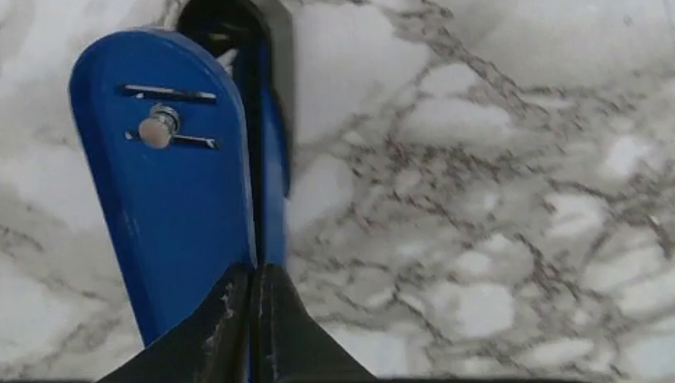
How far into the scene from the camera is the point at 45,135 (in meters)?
0.207

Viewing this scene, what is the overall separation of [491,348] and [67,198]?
16.3cm

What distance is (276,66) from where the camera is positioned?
179mm

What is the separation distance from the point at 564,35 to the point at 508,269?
0.079 meters

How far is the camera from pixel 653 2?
0.621 feet

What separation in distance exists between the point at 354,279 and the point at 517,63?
90 millimetres

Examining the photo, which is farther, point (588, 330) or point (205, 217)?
point (588, 330)

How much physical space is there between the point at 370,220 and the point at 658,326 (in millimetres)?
106

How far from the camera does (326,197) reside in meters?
0.209

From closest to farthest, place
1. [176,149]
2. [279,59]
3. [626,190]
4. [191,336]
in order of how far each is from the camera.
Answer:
1. [191,336]
2. [176,149]
3. [279,59]
4. [626,190]

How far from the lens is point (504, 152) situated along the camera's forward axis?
0.203 metres

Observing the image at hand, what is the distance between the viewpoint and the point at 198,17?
17.3 centimetres

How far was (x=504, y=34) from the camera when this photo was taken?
0.633 feet

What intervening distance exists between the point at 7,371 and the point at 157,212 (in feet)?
0.432

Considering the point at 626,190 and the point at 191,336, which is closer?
the point at 191,336

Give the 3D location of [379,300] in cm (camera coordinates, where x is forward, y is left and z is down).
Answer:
(21.8, -1.4, 3.9)

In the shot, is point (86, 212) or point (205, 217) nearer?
point (205, 217)

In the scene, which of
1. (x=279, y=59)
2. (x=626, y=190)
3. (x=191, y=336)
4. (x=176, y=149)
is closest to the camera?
(x=191, y=336)

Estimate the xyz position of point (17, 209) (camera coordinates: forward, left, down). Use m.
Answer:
(0.215, 0.120, 0.007)

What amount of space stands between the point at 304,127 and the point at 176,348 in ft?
0.406

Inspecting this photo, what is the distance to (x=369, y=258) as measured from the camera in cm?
21.4

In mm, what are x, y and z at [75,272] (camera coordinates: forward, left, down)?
(220, 100, 31)

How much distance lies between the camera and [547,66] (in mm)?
195
